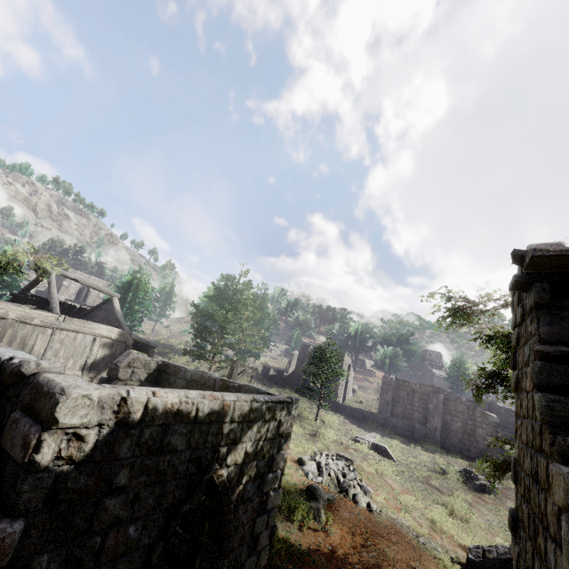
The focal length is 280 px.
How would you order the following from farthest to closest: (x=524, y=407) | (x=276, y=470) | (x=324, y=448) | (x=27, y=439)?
(x=324, y=448) → (x=276, y=470) → (x=524, y=407) → (x=27, y=439)

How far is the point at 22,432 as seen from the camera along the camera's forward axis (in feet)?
10.3

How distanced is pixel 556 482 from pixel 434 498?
1982 cm

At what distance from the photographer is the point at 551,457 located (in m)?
3.41

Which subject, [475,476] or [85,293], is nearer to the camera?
[475,476]

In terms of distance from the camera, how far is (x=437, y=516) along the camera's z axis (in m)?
15.0

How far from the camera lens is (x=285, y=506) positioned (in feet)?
36.1

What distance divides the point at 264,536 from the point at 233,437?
3.12 meters

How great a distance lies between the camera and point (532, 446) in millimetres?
4234

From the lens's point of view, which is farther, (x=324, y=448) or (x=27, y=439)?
(x=324, y=448)

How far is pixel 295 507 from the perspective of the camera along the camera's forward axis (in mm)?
11297

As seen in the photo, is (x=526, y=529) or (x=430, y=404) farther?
(x=430, y=404)

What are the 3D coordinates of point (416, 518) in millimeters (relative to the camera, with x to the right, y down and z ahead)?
(6733, 11946, 14508)

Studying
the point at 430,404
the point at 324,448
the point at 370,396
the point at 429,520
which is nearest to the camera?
the point at 429,520

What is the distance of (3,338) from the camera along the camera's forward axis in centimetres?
1505

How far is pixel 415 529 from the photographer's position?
13.3 meters

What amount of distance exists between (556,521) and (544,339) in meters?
2.32

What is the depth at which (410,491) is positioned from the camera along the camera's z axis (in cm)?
1755

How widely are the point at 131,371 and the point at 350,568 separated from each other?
9739mm

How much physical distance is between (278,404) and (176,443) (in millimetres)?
3035

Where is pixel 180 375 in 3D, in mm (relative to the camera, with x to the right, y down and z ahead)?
(-3604, 3171, 9898)

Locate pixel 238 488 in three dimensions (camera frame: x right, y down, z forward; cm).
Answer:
(-95, 424, 591)

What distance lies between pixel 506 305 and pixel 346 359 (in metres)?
32.7
